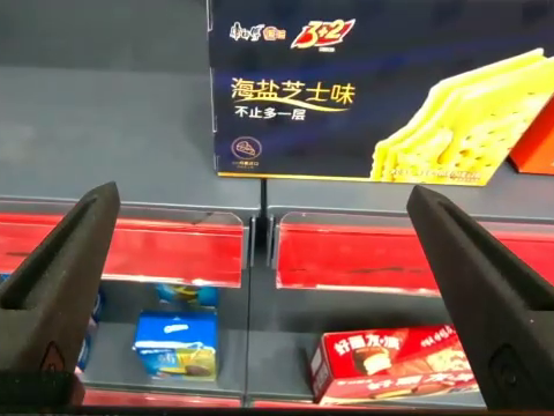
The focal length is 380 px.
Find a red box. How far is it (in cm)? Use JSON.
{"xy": [375, 364], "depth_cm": 43.9}
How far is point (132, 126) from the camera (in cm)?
25.6
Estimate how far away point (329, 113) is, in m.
0.190
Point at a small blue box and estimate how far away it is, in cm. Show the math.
Position in the image: (176, 342)
Edges: (134, 346), (216, 346)
Apparent size = 216 - 134 = 82 px
Physical size ~ 9.6 cm
Depth = focal length * physical size / apparent size = 380 * 9.6 / 82 = 44.5 cm
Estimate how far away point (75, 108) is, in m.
0.268
